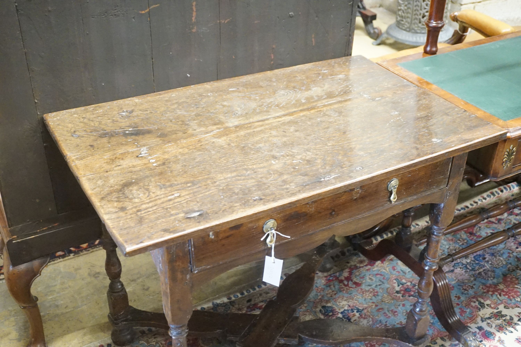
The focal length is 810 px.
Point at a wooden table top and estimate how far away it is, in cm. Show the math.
Position in the image: (253, 147)
Endpoints: (75, 174), (500, 128)
Size in pixels = sqrt((500 - 75)**2 + (174 - 128)**2) = 427 px
Real size ~ 87.4 cm
Depth = focal length * real size / size in pixels = 810 * 87.4 / 427 = 165.8 cm
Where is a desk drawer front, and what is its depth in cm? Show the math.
Position in the image: (317, 214)
Endpoints: (191, 256), (448, 170)
Size in pixels = sqrt((448 - 191)**2 + (256 - 170)**2) = 271 px
Real size ~ 53.7 cm
Depth = focal length * real size / size in pixels = 810 * 53.7 / 271 = 160.5 cm
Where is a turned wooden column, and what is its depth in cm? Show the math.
Position in the image: (433, 249)
Endpoints: (411, 342), (460, 154)
Size in pixels = sqrt((460 - 411)**2 + (342 - 154)**2) = 194 px
Real size ~ 45.3 cm
Depth = focal length * real size / size in pixels = 810 * 45.3 / 194 = 189.1 cm
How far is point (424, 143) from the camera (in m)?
1.67
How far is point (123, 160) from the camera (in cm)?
158.9
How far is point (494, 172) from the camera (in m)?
1.90
